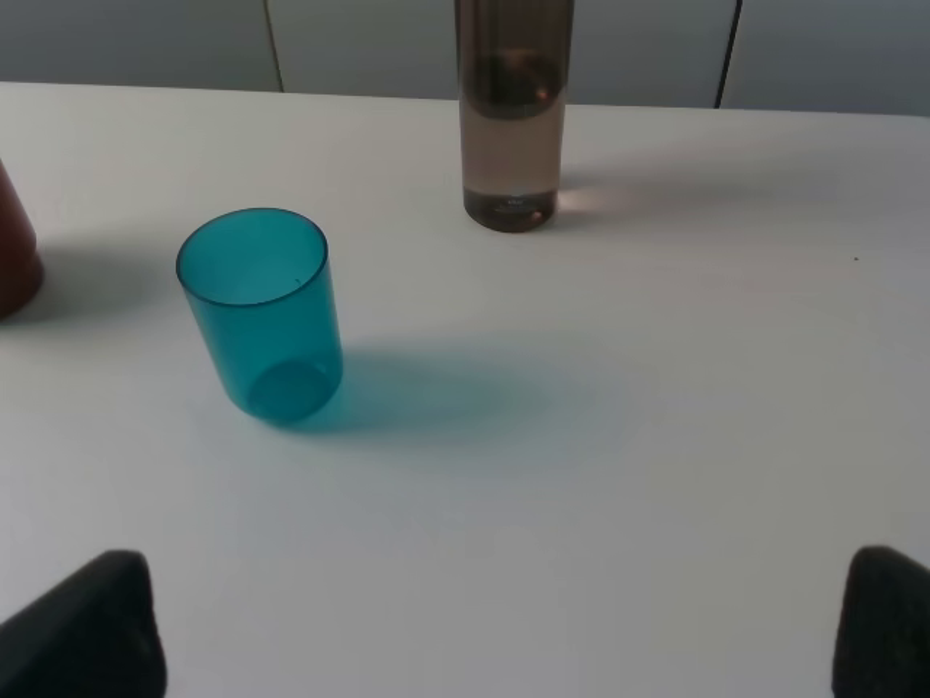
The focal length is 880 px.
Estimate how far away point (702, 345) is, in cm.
50.9
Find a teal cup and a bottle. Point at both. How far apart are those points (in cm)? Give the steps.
Teal cup: at (265, 313), depth ≈ 39.6 cm
Bottle: at (512, 109), depth ≈ 50.9 cm
Difference in the image plane ≈ 16.8 cm
Depth difference = 50.9 − 39.6 = 11.3 cm
Distance = √(difference in the image plane² + depth difference²) = √(16.8² + 11.3²) = 20.2 cm
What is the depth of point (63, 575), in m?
0.41
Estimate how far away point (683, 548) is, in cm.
42.0
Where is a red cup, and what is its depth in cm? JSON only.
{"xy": [15, 240], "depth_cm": 50.5}
